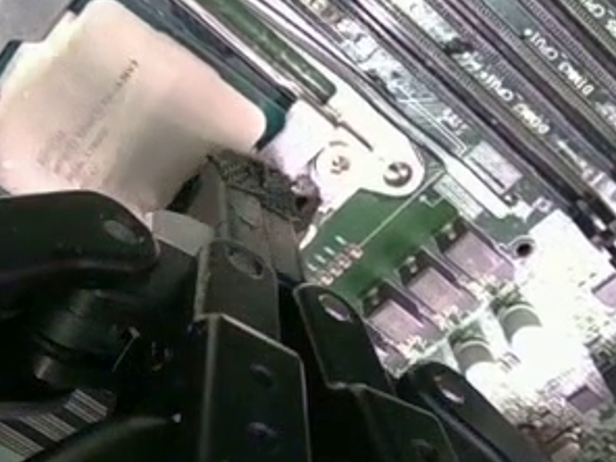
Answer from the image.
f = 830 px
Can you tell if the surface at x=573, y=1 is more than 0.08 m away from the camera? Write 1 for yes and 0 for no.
1
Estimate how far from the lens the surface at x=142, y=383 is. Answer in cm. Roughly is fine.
10 cm, roughly.
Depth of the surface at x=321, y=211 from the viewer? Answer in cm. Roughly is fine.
Roughly 16 cm.
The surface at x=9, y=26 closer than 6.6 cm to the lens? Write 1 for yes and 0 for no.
0
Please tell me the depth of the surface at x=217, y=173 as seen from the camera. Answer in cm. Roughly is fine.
Looks like 15 cm.
